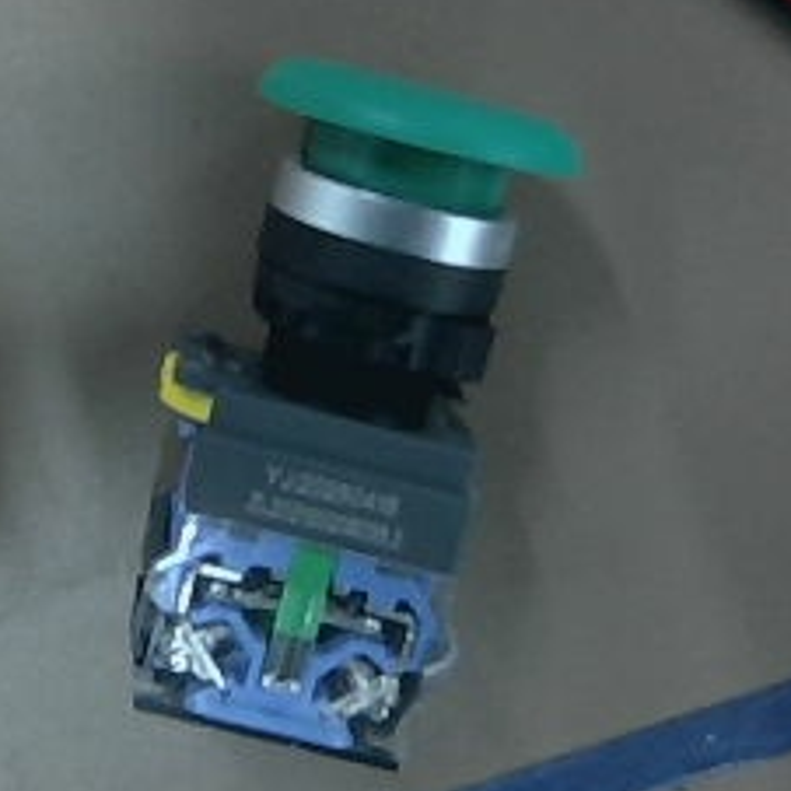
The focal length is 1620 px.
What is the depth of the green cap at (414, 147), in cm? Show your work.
Physical size ≈ 1.3 cm
Opposite edges: (401, 198), (430, 90)
Apparent size = √((430 − 401)² + (198 − 90)²) = 112 px
Depth = focal length × physical size / apparent size = 1620 × 1.3 / 112 = 18.8 cm
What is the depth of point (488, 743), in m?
0.221
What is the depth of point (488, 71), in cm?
21.1
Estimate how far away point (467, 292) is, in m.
0.184
